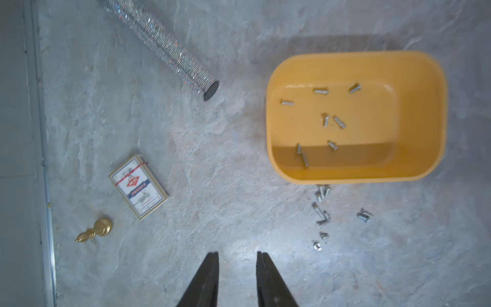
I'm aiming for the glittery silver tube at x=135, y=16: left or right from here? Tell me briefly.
The answer is left.

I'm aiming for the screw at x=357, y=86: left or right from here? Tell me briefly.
The answer is right.

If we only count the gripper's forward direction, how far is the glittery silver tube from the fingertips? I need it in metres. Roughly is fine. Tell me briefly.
Approx. 0.25 m.

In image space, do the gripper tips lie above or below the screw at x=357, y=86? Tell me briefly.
In the image, the gripper tips are below the screw at x=357, y=86.

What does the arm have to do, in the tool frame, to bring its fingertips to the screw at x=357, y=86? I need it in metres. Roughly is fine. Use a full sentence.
Move 0.19 m to the right, 0.06 m up and 0.24 m forward.

